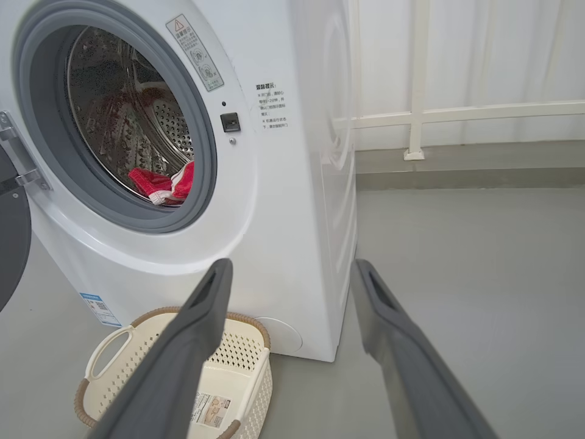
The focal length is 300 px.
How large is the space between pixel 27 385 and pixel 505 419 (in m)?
0.981

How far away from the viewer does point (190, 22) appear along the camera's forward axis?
0.332 m

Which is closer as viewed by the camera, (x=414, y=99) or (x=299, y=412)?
(x=299, y=412)

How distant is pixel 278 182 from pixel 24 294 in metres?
1.103

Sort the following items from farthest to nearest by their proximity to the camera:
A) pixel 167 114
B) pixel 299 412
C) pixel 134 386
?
pixel 167 114 → pixel 299 412 → pixel 134 386

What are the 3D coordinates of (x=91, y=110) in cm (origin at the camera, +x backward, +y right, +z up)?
(-67.3, -45.6, 24.7)

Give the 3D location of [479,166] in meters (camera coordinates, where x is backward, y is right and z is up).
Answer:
(-1.099, 0.666, 0.186)

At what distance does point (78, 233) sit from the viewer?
56.4cm

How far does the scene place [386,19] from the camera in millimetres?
1120

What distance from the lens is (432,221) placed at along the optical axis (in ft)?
3.192

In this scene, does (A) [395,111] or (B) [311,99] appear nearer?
(B) [311,99]

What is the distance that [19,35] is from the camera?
0.390m

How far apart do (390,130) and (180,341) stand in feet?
4.508

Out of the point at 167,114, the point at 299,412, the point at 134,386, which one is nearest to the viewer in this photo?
the point at 134,386

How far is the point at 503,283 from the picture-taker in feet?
2.298

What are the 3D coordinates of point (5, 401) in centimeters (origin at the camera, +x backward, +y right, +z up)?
(-59.5, -65.1, -40.9)

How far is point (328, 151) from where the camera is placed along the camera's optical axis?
45.5 cm

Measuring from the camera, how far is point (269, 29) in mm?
299

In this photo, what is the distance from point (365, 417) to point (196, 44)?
0.593 metres

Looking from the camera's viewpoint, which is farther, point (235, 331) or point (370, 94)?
point (370, 94)

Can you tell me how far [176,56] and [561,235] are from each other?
39.54 inches

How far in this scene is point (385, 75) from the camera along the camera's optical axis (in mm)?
1203

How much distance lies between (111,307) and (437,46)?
1311 mm
